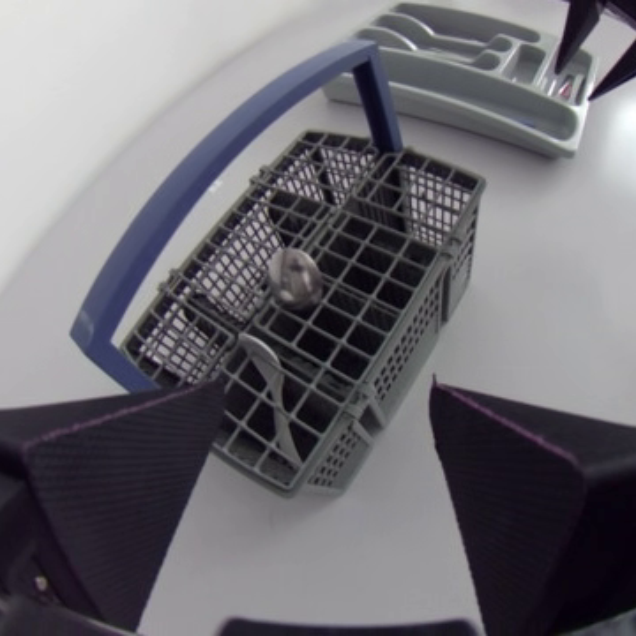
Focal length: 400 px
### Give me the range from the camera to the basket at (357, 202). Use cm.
24.9

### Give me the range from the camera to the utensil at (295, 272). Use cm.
21.1

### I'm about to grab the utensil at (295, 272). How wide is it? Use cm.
2.8

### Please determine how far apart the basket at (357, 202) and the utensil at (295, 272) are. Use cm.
6.9

